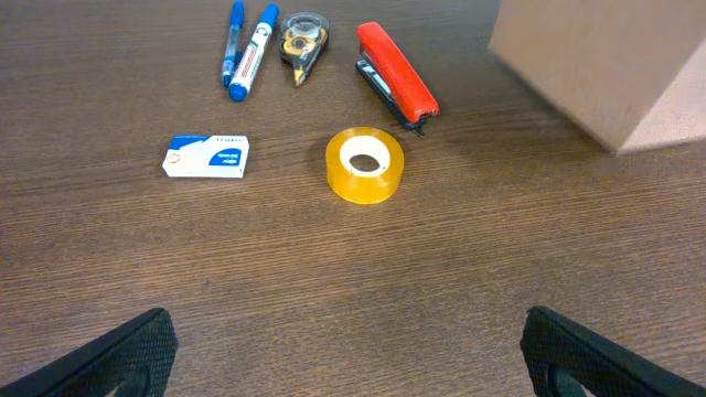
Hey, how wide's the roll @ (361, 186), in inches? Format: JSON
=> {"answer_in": 2.0}
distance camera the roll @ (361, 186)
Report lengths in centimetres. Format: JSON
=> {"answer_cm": 23.6}
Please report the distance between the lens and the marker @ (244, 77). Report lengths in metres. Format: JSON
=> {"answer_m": 0.293}
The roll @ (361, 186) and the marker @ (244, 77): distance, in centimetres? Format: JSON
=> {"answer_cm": 14.3}
